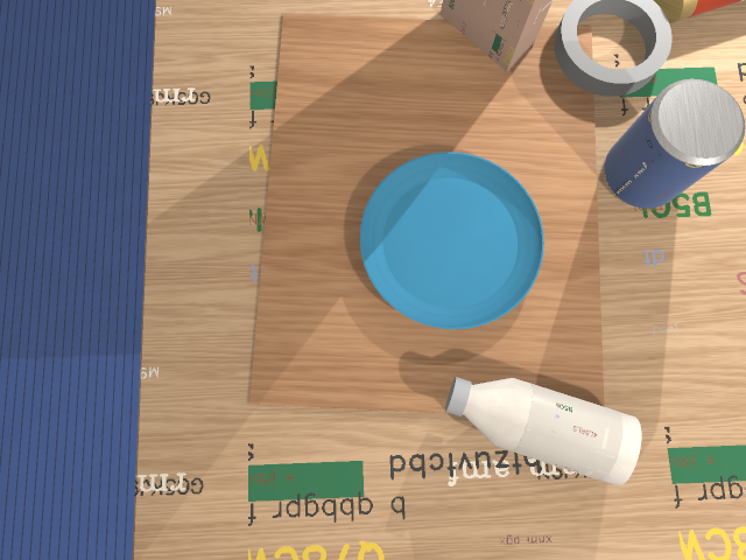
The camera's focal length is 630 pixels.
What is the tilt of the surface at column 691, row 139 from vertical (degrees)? 90
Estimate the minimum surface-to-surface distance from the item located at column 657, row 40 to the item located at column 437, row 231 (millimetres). 122
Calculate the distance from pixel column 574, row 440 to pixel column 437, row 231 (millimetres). 215
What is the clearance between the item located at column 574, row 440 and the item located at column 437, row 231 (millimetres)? 43
